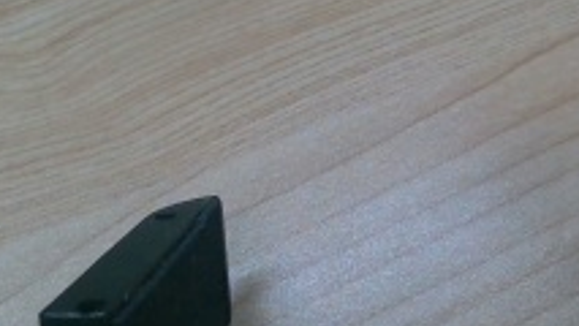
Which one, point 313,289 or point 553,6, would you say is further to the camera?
point 553,6

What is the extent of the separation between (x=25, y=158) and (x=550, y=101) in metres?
0.110

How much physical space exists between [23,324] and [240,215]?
4.2 centimetres

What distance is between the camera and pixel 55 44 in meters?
0.146

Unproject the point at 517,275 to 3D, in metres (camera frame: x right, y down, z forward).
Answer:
(0.042, 0.021, 0.101)

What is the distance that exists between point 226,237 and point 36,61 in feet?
0.214

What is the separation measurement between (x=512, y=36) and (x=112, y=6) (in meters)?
0.095

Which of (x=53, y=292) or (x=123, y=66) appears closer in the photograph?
(x=53, y=292)

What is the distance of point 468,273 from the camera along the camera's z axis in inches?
4.05

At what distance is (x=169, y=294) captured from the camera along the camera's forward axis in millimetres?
73

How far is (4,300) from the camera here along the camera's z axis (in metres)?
0.114

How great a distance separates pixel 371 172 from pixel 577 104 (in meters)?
0.047

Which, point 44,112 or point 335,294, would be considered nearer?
point 335,294

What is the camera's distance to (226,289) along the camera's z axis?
3.98 inches

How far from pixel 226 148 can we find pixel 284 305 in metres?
0.036

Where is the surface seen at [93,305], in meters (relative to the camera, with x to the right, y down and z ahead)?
(-0.020, 0.015, 0.064)

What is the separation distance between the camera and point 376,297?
0.103 metres

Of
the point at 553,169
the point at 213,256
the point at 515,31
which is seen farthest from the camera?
the point at 515,31

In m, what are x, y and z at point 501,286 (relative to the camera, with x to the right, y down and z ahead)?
(0.038, 0.022, 0.101)

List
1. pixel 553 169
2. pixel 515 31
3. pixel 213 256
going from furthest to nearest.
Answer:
pixel 515 31, pixel 553 169, pixel 213 256

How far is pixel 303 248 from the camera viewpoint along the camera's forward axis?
0.363 feet

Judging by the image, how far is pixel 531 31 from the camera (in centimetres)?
13.1

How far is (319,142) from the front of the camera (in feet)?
0.402
